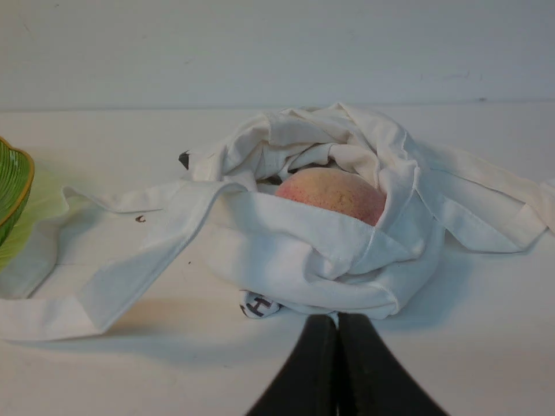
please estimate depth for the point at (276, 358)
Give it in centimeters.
31.5cm
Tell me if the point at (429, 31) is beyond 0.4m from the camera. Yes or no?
yes
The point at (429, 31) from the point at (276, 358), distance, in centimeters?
36.1cm
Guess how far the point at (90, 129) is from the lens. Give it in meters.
0.565m
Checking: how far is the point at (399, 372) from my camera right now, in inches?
3.4in
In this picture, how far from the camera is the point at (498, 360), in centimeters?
29.4cm
